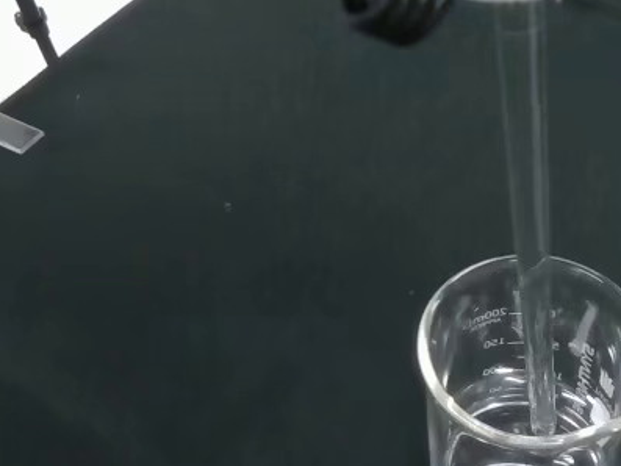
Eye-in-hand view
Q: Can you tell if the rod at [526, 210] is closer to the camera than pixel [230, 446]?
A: No.
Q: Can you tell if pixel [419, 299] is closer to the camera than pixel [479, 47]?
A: Yes.
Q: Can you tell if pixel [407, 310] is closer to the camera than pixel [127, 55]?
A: Yes.
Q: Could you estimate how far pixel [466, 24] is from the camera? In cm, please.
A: 54.5 centimetres.
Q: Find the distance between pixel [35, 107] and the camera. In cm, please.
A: 53.7 centimetres.
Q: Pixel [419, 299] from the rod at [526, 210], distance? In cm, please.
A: 6.9 centimetres.
